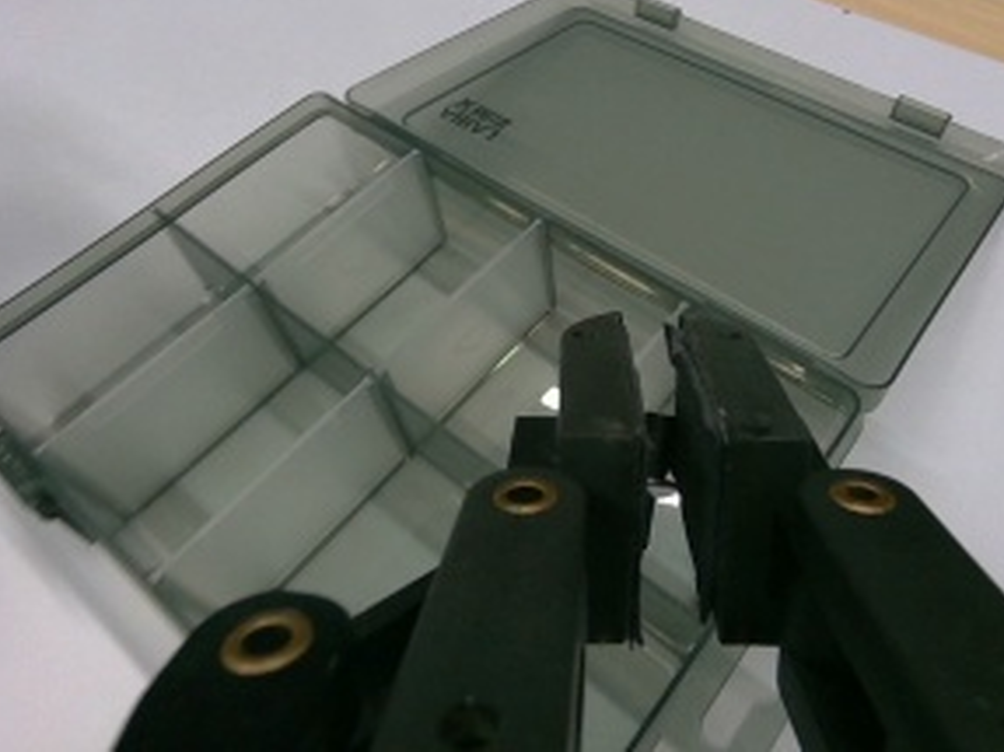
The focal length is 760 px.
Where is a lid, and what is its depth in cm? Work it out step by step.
Position in the image: (795, 197)
Opposite edges: (487, 21), (952, 278)
Size in the image = sqrt((952 - 487)^2 + (278 - 21)^2) = 531 px
True size: about 20.0 cm
Depth = focal length * true size / size in the image = 760 * 20.0 / 531 = 28.6 cm
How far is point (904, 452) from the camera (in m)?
0.213
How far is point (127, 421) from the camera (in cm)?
19.2
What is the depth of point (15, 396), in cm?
20.9
